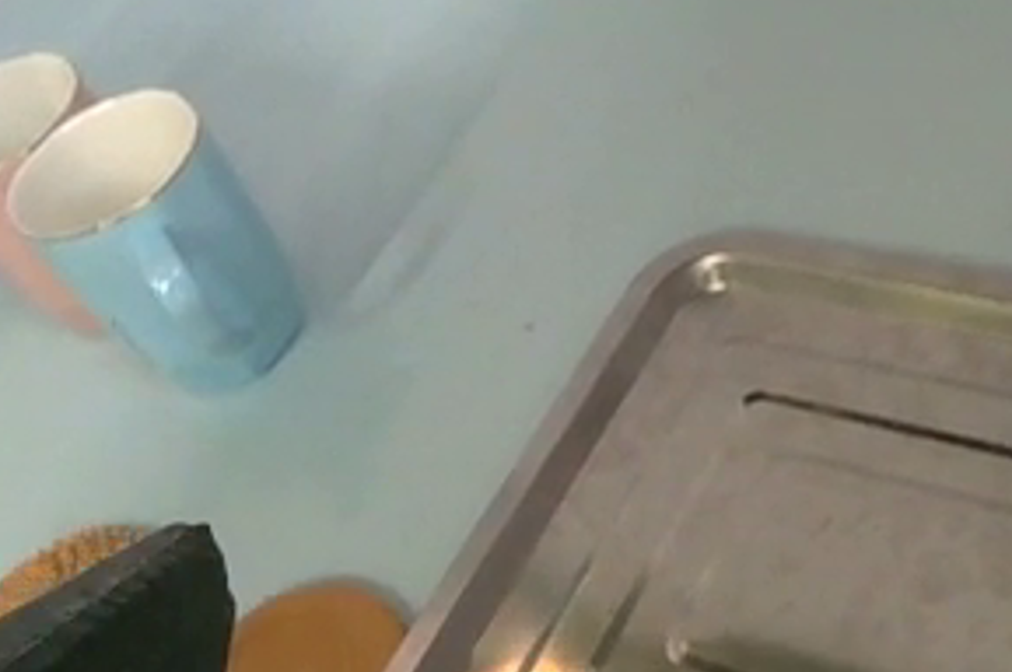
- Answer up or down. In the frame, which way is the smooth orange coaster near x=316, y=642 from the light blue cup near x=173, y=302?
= down
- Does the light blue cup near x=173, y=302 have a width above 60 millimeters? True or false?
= True.
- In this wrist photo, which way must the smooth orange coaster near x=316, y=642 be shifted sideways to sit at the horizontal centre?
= right
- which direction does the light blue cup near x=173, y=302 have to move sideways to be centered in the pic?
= right
